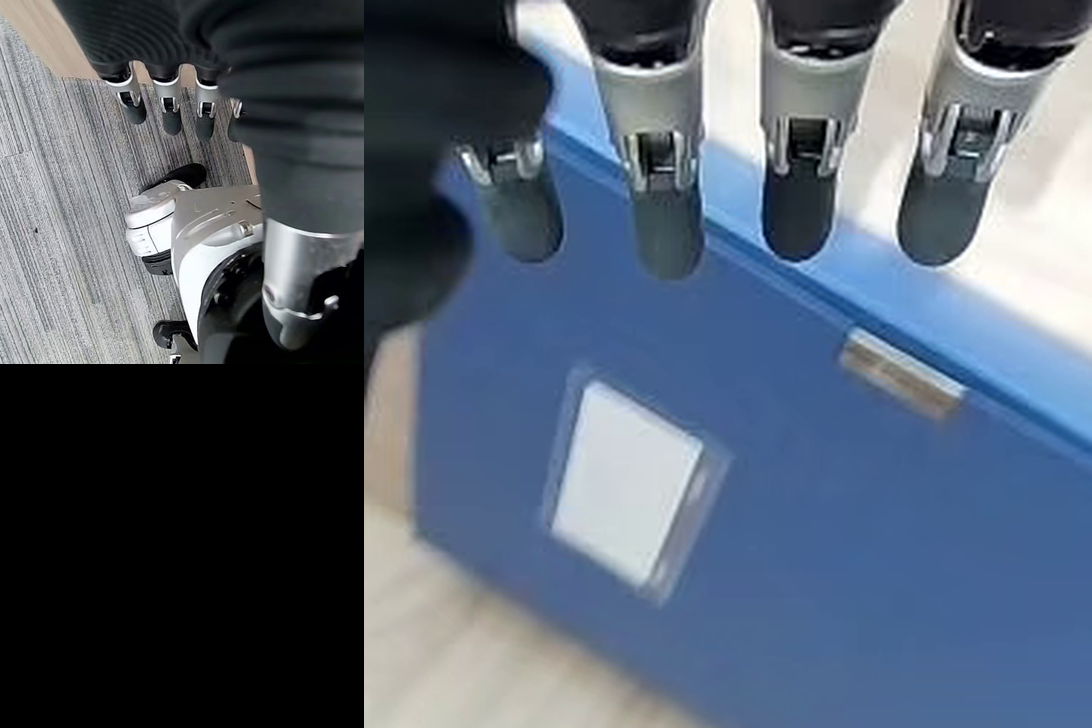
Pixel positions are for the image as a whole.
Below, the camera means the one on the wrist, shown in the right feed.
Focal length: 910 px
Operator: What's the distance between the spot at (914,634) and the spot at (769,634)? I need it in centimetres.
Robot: about 6.1 cm
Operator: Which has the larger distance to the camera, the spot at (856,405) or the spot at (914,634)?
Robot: the spot at (914,634)
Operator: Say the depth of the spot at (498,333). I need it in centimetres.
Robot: about 32.5 cm
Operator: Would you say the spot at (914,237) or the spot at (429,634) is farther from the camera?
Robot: the spot at (429,634)
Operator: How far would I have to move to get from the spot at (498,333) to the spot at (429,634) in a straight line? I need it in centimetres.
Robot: about 16.6 cm
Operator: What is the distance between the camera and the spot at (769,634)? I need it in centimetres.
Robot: about 35.2 cm
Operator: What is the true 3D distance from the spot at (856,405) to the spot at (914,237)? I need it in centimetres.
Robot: about 10.9 cm
